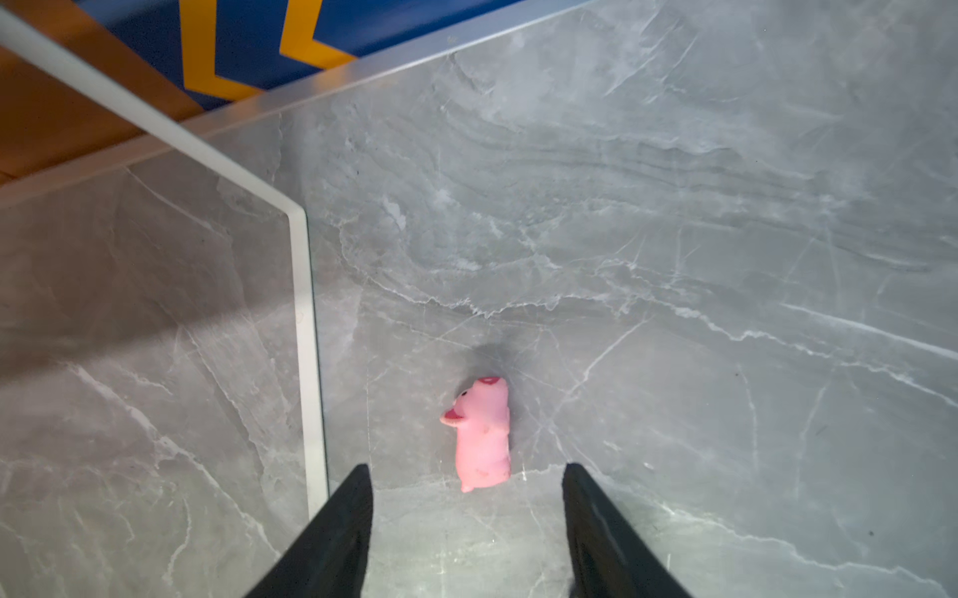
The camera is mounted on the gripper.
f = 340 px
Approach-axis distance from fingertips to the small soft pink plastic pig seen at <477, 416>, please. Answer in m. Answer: 0.048 m.
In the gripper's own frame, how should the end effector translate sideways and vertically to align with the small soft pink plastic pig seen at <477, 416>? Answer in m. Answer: 0.006 m to the right, then 0.028 m down.
